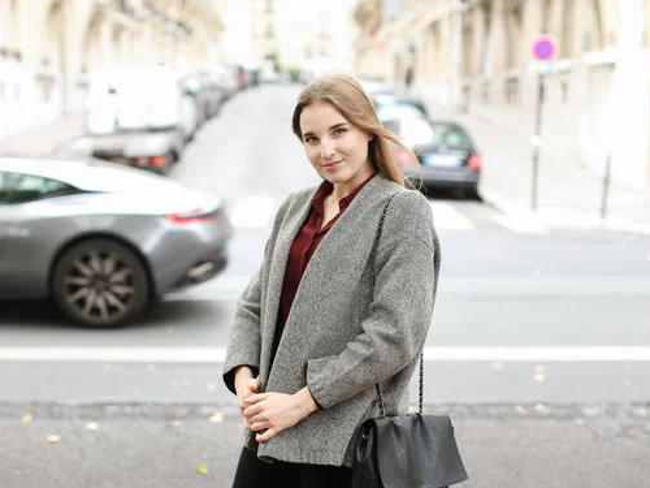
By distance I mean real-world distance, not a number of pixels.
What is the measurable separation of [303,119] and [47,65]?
1361 inches

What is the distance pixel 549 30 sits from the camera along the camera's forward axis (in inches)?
1140

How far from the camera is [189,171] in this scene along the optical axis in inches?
907

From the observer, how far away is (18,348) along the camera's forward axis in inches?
282

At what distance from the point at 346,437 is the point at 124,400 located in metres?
3.79

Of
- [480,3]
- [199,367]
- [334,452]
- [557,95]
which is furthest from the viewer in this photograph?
[480,3]

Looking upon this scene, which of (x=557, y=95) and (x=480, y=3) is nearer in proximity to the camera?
(x=557, y=95)

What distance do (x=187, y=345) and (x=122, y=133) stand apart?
14299 mm

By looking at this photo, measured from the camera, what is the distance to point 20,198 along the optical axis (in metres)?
8.03

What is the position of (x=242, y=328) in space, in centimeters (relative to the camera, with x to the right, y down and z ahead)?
(-22, 22, 259)

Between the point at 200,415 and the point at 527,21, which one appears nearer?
the point at 200,415

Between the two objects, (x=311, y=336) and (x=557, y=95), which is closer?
(x=311, y=336)

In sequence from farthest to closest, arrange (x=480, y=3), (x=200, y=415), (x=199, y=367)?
(x=480, y=3), (x=199, y=367), (x=200, y=415)

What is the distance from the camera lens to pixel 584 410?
5.64 meters

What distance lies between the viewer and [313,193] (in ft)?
8.22

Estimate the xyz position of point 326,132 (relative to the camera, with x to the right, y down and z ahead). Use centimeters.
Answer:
(0, -26, 231)

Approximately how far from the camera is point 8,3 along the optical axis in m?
29.9

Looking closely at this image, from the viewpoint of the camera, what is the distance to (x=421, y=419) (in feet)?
7.48

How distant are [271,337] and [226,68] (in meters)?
52.7

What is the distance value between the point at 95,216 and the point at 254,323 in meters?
5.55

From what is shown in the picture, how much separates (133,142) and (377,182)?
1800cm

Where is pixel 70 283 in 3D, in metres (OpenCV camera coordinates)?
(-2.05, 0.31, 7.86)

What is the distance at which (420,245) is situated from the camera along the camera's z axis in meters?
2.23
